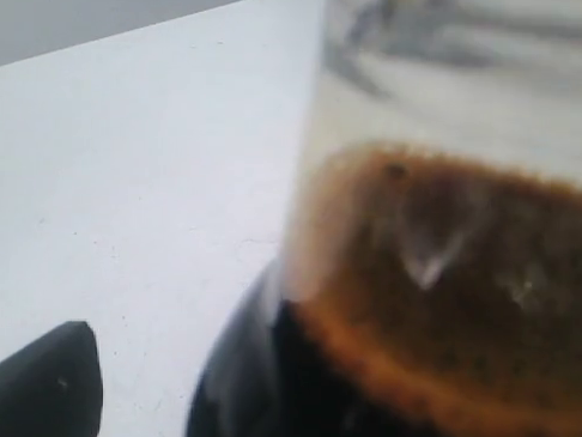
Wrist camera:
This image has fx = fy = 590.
the spot at pixel <70, 357> camera range: 0.108 m
distance from camera to the spot at pixel <265, 206>: 0.370 m
est. distance the spot at pixel <201, 66> to the spot at pixel <70, 357>: 0.436 m
viewer distance to the spot at pixel <276, 102>: 0.469 m
less depth (the spot at pixel <47, 244> vs the spot at pixel <183, 35>): The spot at pixel <47, 244>
the spot at pixel <68, 132> camera range: 0.429 m
